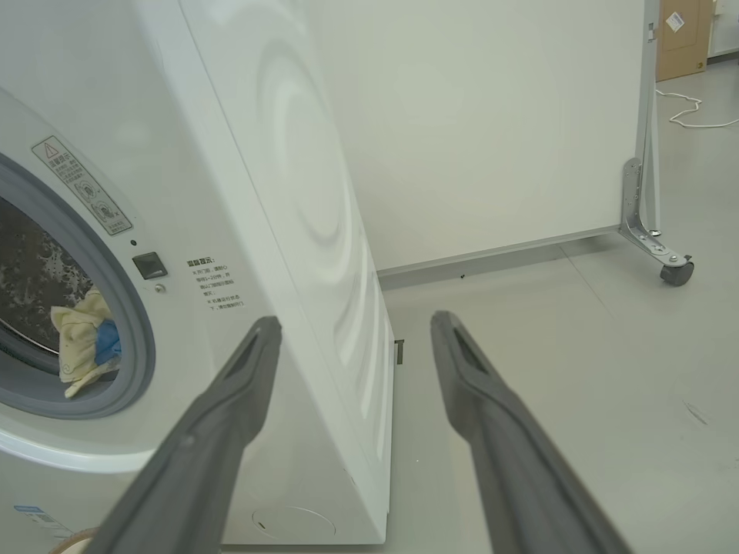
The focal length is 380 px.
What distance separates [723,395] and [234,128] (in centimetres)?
74.6

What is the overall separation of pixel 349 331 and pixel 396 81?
0.508 metres

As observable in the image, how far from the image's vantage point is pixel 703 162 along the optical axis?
3.920 ft

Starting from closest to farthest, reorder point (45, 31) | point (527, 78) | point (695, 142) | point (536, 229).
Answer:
1. point (45, 31)
2. point (527, 78)
3. point (536, 229)
4. point (695, 142)

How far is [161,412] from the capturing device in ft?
1.295

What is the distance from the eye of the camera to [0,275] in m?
0.486

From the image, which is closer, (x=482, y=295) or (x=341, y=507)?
(x=341, y=507)

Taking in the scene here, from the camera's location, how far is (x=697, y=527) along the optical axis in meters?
0.433

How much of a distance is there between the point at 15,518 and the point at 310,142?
916mm

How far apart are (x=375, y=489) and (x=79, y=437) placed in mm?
365

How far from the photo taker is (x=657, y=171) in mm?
836

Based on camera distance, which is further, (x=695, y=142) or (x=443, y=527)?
(x=695, y=142)

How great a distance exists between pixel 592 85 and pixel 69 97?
83.5cm

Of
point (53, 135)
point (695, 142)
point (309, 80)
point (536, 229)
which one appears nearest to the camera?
point (53, 135)

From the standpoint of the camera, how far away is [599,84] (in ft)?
2.375

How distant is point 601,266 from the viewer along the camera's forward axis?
0.898 metres

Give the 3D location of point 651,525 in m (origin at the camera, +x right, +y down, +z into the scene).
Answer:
(0.337, 0.297, 0.448)

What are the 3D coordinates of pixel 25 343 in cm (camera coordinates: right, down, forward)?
(-44.1, 8.5, 45.5)

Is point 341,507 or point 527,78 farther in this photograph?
point 527,78

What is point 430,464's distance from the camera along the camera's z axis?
23.03 inches

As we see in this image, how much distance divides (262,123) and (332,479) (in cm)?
35.9

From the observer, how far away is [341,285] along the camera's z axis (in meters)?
0.467

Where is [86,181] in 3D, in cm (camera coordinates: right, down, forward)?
(-20.3, -6.8, 25.8)
